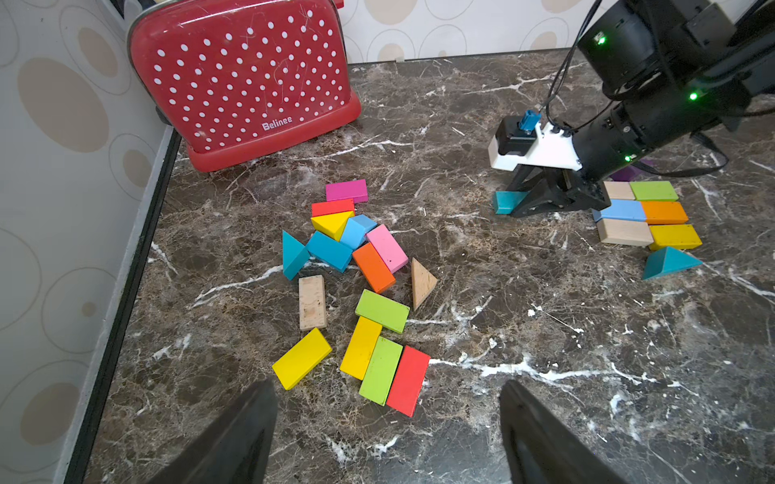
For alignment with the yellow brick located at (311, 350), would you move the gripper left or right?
Left.
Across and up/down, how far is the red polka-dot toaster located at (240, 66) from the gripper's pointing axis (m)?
0.174 m left, 0.118 m up.
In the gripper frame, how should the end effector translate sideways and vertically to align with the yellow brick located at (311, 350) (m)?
0.082 m left, 0.152 m down.
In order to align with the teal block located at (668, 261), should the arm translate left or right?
Right.
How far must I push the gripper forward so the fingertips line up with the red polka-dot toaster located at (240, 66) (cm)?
32.1 cm.
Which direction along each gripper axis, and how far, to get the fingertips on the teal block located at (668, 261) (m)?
0.349 m right, 0.081 m down, 0.222 m forward.
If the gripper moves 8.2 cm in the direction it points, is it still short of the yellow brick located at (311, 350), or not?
Yes.
